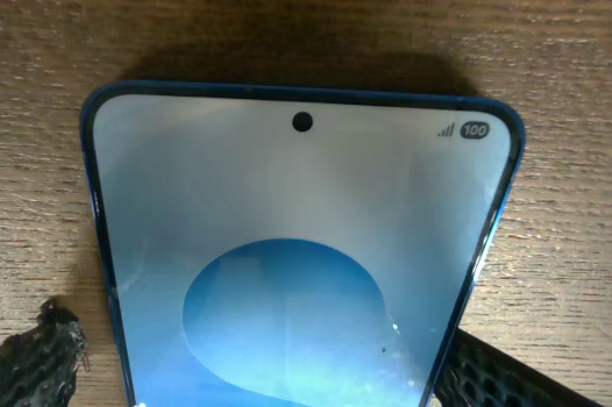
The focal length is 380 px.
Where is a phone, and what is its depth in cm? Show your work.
Location: (298, 204)
Edges: (100, 247), (481, 263)
Size in the image = sqrt((481 - 100)^2 + (263 - 247)^2) = 381 px
Real size: about 7.5 cm
Distance = focal length * real size / size in the image = 380 * 7.5 / 381 = 7.5 cm
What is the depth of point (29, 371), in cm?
8.1
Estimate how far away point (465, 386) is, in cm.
8.6
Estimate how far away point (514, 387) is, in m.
0.070
